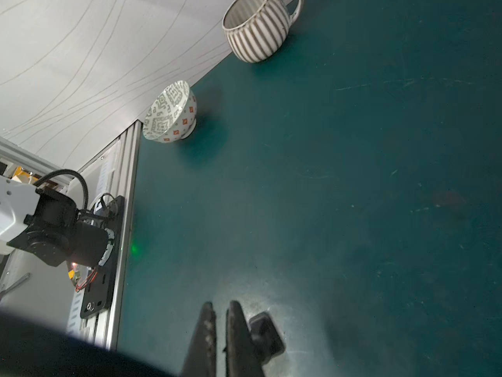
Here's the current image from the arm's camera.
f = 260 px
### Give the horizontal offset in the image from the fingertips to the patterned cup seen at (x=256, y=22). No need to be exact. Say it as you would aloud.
right six centimetres

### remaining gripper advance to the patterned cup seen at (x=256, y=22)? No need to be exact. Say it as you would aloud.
thirty-nine centimetres

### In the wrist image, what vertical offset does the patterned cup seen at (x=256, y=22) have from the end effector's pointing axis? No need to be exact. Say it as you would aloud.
up nine centimetres

